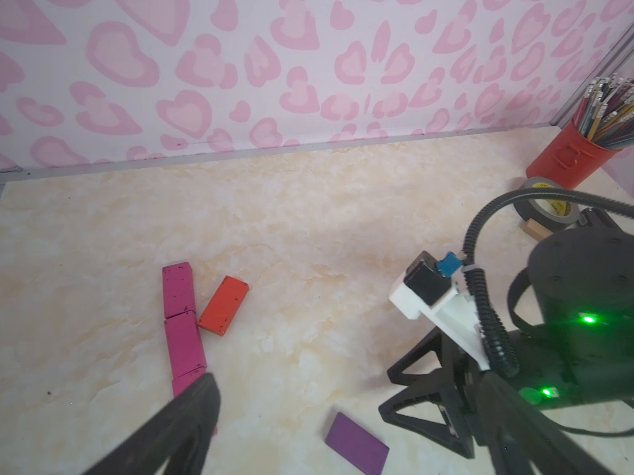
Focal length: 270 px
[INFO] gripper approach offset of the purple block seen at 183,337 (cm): 14.6
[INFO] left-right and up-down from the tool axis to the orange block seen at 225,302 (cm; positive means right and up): (-14.3, -11.8)
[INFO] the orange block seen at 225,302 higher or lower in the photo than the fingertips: higher
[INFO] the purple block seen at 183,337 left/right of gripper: left
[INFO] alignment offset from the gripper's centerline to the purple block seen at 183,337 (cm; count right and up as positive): (-17.7, -13.2)
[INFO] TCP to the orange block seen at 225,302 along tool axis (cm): 18.3
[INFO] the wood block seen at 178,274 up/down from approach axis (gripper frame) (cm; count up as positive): -9.5
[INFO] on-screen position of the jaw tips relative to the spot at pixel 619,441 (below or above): above
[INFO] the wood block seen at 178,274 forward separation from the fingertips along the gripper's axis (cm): 20.3
